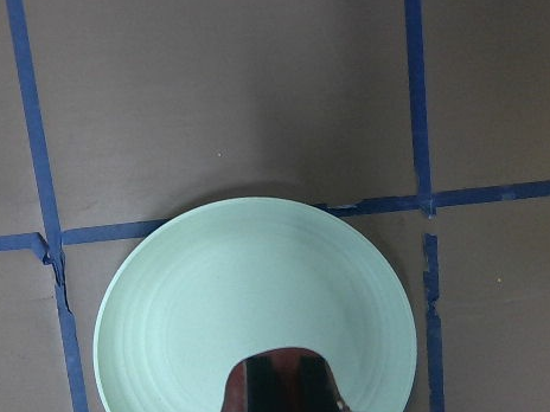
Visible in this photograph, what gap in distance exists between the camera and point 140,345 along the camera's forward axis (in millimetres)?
355

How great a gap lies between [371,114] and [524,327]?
6.96 inches

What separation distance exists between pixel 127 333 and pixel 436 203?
0.215 meters

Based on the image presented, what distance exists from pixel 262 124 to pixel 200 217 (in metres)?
0.070

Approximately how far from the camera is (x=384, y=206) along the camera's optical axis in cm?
35.9

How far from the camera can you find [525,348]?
1.250 feet

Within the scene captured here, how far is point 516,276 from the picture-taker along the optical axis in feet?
1.219

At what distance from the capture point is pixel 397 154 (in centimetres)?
35.3

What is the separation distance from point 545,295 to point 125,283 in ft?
0.899

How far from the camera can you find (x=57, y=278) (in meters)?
0.351

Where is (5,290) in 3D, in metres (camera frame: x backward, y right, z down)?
(-0.352, -0.177, 0.056)

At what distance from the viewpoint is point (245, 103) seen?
1.122 ft

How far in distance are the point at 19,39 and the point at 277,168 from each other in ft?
0.584

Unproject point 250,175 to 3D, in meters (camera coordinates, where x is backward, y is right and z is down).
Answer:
(-0.350, -0.016, -0.019)

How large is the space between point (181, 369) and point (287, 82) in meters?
0.200

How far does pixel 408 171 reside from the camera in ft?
1.167

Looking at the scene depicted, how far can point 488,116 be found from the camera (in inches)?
13.88

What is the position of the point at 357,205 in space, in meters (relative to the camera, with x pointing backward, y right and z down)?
(-0.357, 0.053, 0.000)
